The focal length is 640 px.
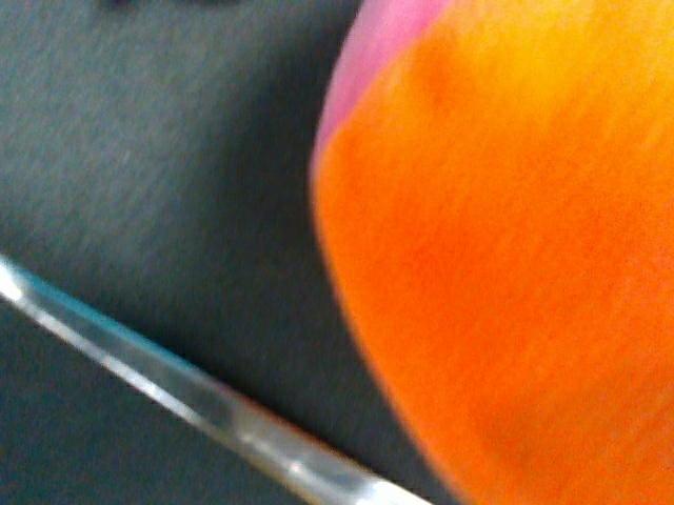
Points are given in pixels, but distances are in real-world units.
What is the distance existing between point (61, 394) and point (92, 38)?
0.080 metres

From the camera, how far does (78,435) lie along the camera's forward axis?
145mm

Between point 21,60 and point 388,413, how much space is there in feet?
0.374

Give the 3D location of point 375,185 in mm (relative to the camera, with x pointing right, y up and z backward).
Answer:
(4, 8, -72)

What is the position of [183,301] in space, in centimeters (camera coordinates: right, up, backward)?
(-3.5, -1.1, -14.5)

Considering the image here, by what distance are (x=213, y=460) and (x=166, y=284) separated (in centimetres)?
4.1

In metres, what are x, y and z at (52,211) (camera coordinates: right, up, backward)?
(-0.064, 0.009, -0.144)

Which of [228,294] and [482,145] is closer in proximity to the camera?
[482,145]

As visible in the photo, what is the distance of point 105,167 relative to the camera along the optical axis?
5.68 inches

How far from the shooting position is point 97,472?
145mm

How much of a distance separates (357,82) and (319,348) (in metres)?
0.082

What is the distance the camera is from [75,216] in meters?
0.144

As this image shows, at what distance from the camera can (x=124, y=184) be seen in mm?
144

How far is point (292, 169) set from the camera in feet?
0.472

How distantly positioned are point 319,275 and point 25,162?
0.070 m

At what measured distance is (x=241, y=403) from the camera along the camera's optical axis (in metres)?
0.143

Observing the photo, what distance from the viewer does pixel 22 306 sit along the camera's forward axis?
143mm

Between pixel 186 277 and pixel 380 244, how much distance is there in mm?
80

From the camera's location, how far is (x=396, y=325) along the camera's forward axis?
0.259ft

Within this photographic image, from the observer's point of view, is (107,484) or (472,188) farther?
(107,484)

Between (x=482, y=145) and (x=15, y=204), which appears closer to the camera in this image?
(x=482, y=145)
